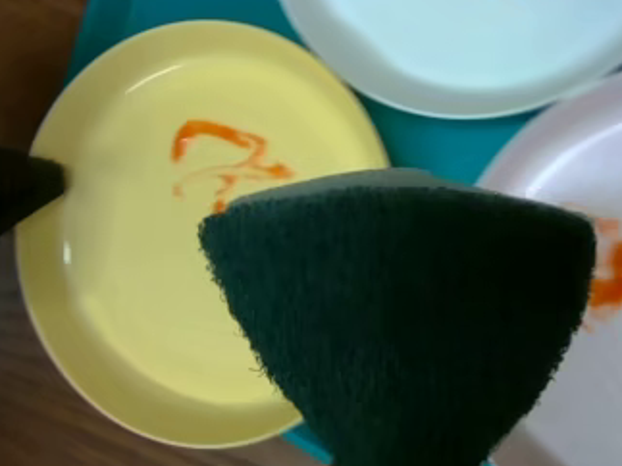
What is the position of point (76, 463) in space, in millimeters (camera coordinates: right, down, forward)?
(-129, 128, 362)

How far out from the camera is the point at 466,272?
7.0cm

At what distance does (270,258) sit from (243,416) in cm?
23.3

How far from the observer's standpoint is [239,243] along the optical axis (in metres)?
0.08

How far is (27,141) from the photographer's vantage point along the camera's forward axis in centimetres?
37.9

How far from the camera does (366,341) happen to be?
0.230ft

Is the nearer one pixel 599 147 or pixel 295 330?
pixel 295 330

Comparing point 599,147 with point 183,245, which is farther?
point 183,245

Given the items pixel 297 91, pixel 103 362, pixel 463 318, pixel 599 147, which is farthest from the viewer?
pixel 103 362

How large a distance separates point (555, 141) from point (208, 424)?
20.0 cm

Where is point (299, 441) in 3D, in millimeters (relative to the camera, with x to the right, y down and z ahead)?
(-5, 98, 294)

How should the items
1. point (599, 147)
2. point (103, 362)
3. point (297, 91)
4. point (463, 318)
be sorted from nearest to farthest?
point (463, 318), point (599, 147), point (297, 91), point (103, 362)

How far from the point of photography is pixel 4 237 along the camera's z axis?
386 millimetres

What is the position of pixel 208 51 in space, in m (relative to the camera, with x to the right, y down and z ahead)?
(-0.046, -0.084, 0.302)

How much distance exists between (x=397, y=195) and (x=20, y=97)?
36.2 cm

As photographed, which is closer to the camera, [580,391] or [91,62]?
[580,391]

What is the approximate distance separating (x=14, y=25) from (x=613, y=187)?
33.8cm

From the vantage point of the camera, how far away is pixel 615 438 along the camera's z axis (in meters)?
0.23

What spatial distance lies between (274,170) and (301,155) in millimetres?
15

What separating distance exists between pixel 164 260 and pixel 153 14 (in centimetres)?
12.7

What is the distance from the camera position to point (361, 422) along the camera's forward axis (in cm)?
7.1

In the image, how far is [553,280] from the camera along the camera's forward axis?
0.07 meters

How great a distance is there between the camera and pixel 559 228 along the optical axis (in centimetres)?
7.1
